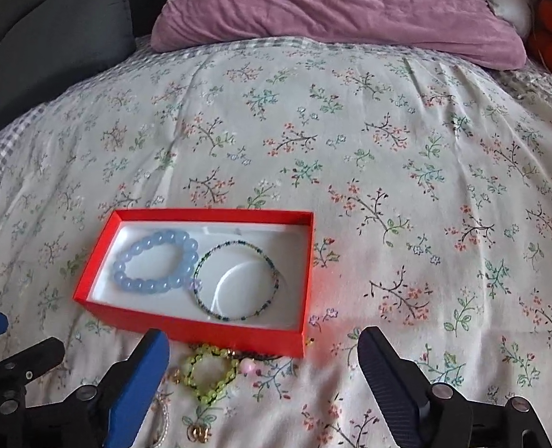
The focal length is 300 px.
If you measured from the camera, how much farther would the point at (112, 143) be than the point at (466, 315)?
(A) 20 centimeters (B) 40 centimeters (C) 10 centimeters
A

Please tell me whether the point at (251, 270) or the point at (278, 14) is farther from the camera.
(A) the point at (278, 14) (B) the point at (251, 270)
A

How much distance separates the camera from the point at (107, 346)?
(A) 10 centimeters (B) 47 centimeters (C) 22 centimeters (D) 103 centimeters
C

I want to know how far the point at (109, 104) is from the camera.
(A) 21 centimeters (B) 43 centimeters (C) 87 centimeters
B

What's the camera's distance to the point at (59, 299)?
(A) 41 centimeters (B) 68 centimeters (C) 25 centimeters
C

